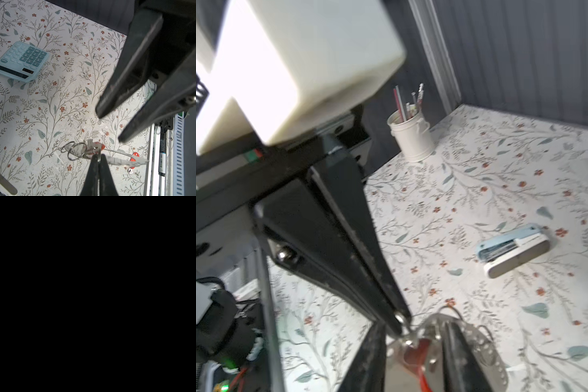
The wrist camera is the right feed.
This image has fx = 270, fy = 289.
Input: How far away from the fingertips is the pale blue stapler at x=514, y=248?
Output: 35.0 cm.
